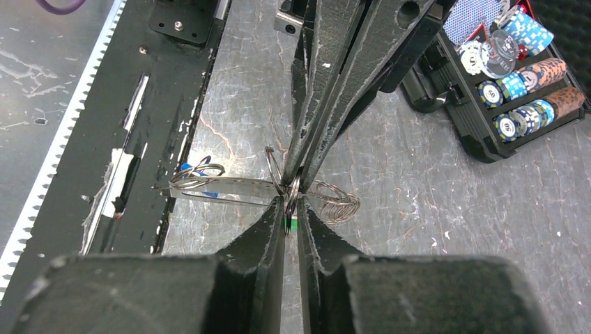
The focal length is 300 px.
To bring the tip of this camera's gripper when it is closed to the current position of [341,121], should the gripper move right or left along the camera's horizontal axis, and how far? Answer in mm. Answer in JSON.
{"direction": "right", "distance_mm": 21}

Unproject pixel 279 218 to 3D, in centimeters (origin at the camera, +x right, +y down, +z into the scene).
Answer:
(-0.6, 2.0, 11.8)

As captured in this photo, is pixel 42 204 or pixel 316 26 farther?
pixel 42 204

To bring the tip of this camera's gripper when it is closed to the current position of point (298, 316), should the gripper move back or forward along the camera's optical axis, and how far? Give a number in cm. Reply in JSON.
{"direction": "forward", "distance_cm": 18.2}

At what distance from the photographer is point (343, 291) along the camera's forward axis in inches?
1.75

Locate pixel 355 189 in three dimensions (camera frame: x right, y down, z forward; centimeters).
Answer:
(7.8, 2.8, 38.7)

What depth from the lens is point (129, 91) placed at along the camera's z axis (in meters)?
0.343

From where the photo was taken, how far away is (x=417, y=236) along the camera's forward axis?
15.48 inches

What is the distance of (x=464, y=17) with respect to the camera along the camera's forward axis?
426mm

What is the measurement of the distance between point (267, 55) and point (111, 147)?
0.725 feet

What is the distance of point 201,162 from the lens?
34.7 centimetres

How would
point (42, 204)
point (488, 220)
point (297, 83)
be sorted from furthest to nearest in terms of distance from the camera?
point (488, 220) → point (42, 204) → point (297, 83)

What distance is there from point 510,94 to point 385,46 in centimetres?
41.0

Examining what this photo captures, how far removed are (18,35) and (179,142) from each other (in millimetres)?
207

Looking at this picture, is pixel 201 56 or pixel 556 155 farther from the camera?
pixel 556 155

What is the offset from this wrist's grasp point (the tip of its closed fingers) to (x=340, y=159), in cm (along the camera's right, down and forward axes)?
(6.2, -2.8, 24.3)

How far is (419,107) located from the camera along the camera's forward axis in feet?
1.422

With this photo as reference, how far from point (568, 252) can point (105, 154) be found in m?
0.644

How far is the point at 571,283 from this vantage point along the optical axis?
1.434 feet

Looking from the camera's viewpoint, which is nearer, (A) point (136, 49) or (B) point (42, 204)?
(B) point (42, 204)

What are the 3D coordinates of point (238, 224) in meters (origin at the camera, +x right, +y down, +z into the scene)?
(-0.063, 0.064, 0.341)

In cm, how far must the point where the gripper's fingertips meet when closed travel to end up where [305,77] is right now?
6.6

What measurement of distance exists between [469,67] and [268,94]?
11.25 inches

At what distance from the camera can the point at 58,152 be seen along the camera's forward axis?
1.017 feet

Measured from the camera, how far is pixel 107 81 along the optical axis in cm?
33.9

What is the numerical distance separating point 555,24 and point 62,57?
0.705 metres

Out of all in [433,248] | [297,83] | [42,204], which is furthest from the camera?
[433,248]
